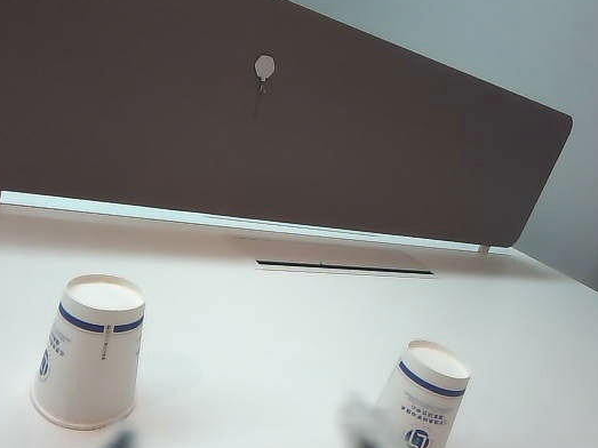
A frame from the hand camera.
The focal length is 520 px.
So how far is the surface at (465, 446) from the surface at (20, 416) in centimetres? Tell me briefly. ~36.4 cm
Which is nearer to the camera, would you say: the surface at (465, 446) or the surface at (552, 357)? Answer in a sentence. The surface at (465, 446) is nearer.
In this image, which is closer: the surface at (464, 13) or the surface at (276, 97)? Answer in a sentence. The closer one is the surface at (276, 97).
What's the z-distance of the surface at (342, 1) from the camera in centimetres? Tell me briefly. Estimated at 199.1 cm.
Is the surface at (30, 28) in excess of 20 cm from the lens? Yes
What is the distance between the surface at (342, 1) and the surface at (276, 97), measured point to point in centimetres? Tell me briefly. approx 140.7 cm
What's the 3D distance the surface at (464, 13) to the surface at (30, 28) in centimetres? Answer in a sentence. It's about 126.3 cm.
Is the surface at (20, 416) more distant from the camera than 10 cm? Yes
